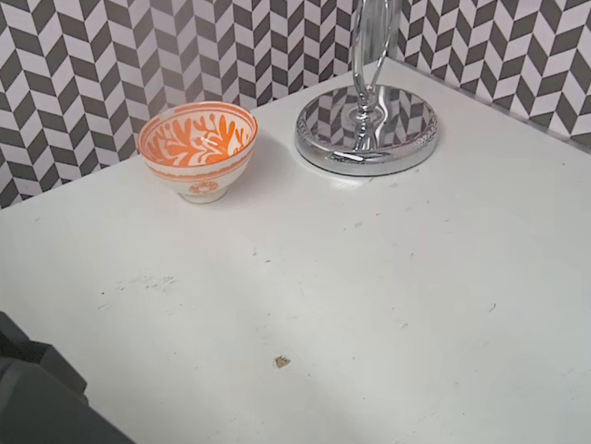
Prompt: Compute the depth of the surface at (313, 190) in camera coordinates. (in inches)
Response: 21.8 in

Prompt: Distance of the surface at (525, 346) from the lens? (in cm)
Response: 40.8 cm

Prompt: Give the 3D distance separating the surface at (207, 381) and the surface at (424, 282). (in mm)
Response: 197 mm

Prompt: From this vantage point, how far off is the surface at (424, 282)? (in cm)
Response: 45.6 cm

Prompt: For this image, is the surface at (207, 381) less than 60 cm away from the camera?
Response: yes

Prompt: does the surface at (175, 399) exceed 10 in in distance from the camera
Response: yes

